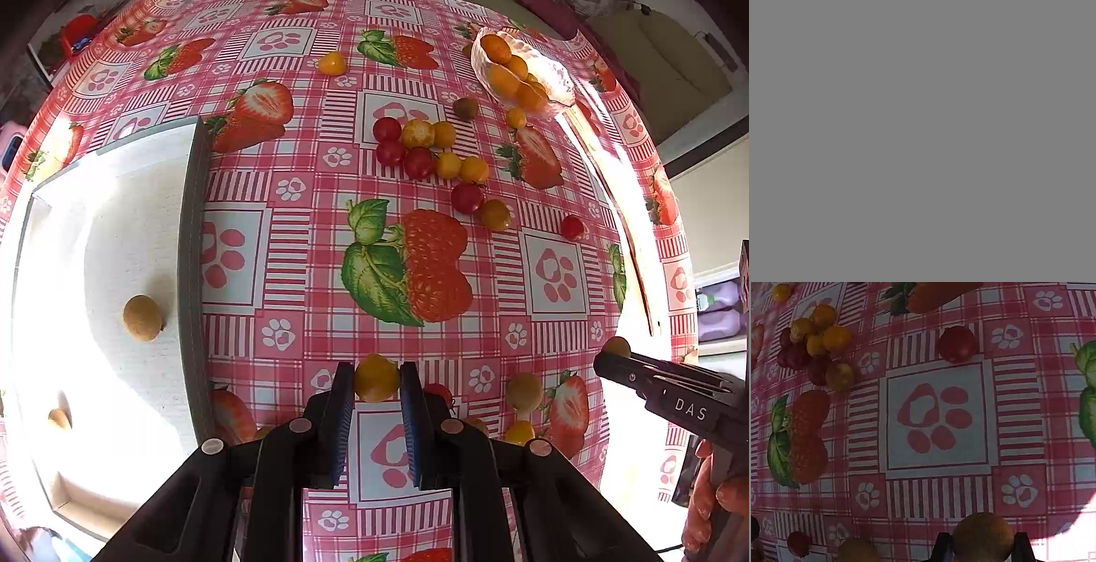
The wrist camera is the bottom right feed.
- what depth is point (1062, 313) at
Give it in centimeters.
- 14.7 centimeters.
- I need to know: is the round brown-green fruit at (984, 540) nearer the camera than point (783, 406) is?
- Yes.
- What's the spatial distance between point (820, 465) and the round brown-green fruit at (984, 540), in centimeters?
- 14.2 centimeters.
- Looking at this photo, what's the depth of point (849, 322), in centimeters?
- 21.3 centimeters.
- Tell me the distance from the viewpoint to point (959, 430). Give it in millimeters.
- 156 millimeters.
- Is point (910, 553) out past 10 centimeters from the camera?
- Yes.
